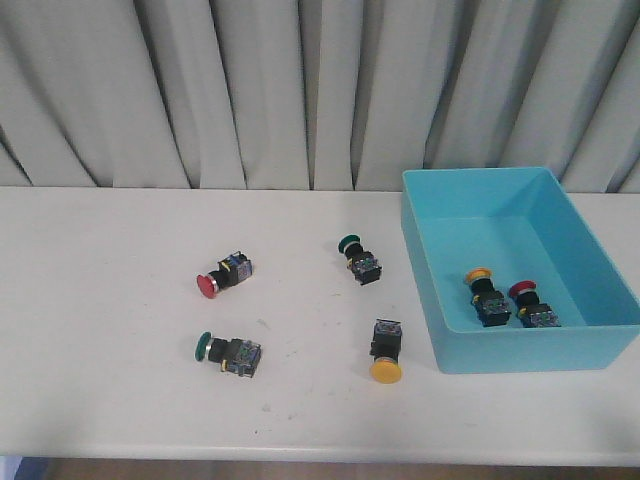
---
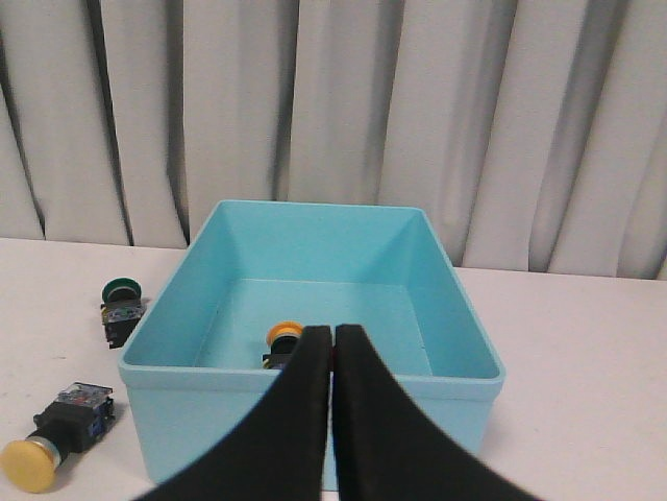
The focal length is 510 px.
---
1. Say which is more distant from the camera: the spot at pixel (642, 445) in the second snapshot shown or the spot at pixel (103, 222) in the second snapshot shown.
spot at pixel (103, 222) in the second snapshot shown
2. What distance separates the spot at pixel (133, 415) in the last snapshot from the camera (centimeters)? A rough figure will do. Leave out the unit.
33
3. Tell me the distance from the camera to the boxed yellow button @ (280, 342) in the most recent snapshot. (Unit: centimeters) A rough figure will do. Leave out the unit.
45
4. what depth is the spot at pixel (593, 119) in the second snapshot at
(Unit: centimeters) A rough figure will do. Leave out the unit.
60
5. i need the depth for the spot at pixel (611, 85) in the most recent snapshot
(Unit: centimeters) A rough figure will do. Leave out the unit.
57
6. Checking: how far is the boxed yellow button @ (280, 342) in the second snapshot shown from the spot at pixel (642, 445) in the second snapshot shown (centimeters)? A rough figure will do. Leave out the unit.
31
